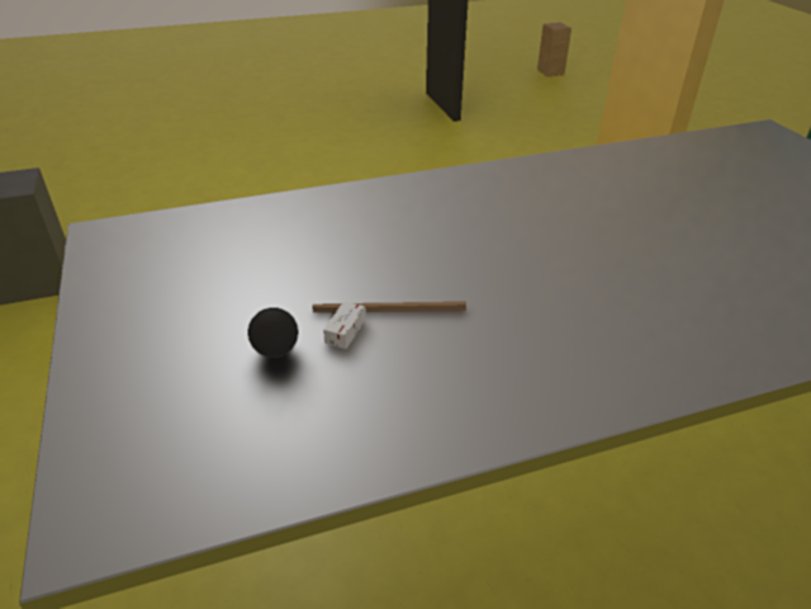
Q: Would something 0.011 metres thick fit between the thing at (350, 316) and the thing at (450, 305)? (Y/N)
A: N
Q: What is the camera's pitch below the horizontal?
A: 38 degrees
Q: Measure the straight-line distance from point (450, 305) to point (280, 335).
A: 0.256 metres
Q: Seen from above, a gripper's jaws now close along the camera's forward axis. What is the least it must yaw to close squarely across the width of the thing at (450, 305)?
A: 2 degrees
